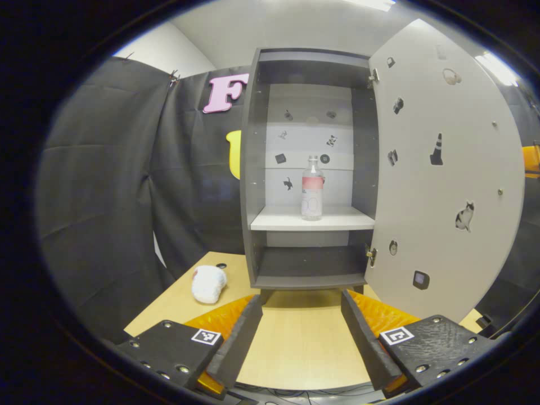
Is the gap between the camera and the bottle smaller than 90 centimeters?
Yes.
Can you tell how far the table @ <296, 337> is from the camera? Tell me briefly.
37.8 centimeters from the camera.
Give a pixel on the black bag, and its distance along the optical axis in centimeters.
There isn't a black bag in this view.
need distance pixel <388, 217> to pixel <395, 84>
Tell me briefly.
About 38.8 centimeters apart.
